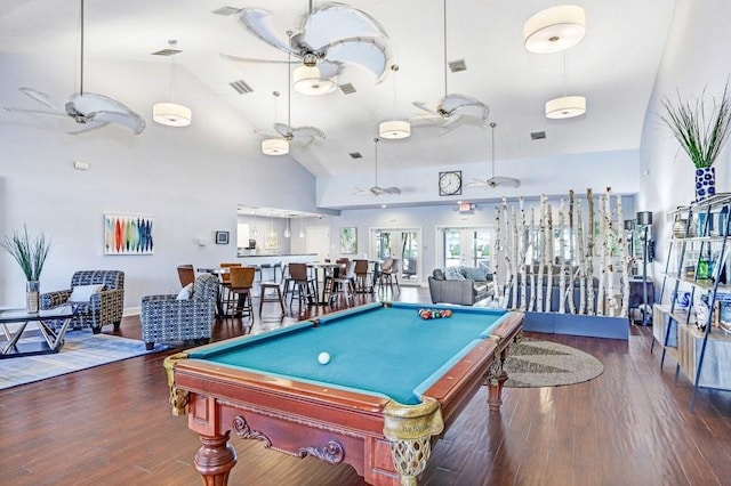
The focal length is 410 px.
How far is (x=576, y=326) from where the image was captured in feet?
20.6

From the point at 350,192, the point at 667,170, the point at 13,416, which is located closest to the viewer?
the point at 13,416

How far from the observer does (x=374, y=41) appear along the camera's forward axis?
3.48 m

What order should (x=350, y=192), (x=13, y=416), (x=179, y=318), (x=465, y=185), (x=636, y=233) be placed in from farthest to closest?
(x=350, y=192) > (x=465, y=185) > (x=636, y=233) > (x=179, y=318) > (x=13, y=416)

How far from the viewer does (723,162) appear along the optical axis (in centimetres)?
433

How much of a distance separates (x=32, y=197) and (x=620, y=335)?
9.27m

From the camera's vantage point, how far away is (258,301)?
984 cm

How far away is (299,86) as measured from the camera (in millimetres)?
5547

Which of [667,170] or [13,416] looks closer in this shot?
[13,416]

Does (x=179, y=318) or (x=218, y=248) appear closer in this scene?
(x=179, y=318)

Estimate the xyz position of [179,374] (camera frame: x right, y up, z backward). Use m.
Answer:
(-0.80, -0.57, -1.80)

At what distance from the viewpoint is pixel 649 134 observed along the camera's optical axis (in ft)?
26.6

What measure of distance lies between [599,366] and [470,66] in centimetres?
538

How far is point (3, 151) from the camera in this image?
6.36 meters

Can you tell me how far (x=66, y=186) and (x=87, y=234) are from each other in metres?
0.88

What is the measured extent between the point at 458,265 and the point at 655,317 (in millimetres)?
8080

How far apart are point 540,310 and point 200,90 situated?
8.12 meters

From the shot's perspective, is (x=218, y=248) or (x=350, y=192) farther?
(x=350, y=192)

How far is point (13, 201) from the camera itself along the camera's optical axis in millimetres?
6465

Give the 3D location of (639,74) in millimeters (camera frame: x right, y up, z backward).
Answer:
(4823, 2971, -7316)

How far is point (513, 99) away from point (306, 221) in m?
9.27

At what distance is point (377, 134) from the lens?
10430 mm

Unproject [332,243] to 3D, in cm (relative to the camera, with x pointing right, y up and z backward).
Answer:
(-118, -2, -1502)
